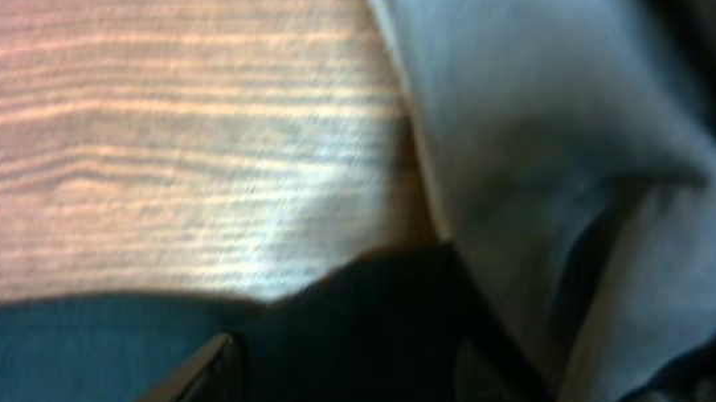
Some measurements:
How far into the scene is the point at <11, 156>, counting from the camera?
The camera is 12.1 cm from the point at <11, 156>.

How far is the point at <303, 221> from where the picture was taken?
11.8 cm.

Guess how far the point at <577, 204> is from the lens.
11.5 cm or so.

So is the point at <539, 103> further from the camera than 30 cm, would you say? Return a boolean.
False

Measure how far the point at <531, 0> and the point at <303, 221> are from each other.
The distance is about 8.9 cm.

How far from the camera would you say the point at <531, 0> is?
Depth: 12.2 cm.

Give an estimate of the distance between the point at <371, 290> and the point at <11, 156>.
11.1 cm or so.

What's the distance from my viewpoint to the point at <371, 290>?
About 11.4 cm.

